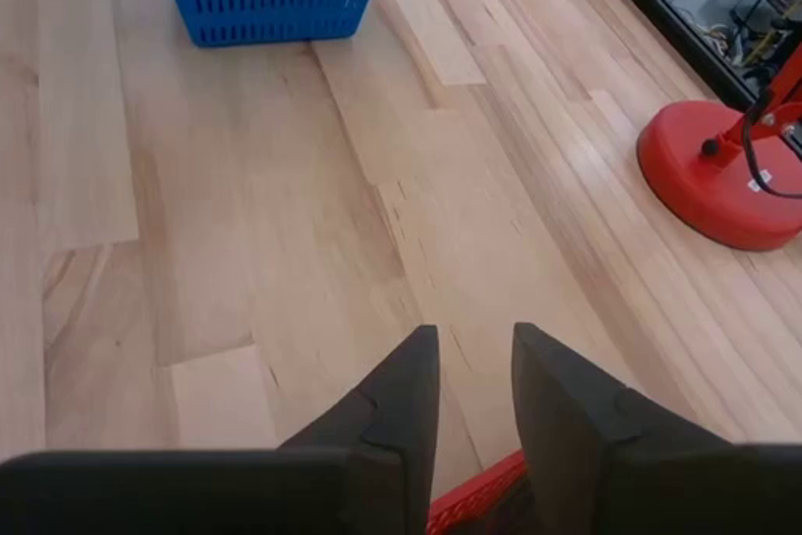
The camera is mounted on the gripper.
Measuring x from the photo's centre, increasing to the right, is the blue basket located at (252, 10)'s horizontal error positive or negative? Return JSON.
Answer:
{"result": "negative"}
Turning the photo upside down by flipping it top to bottom, on which side would the blue basket located at (252, 10) appear, right or left? Return JSON.
Answer:
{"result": "left"}
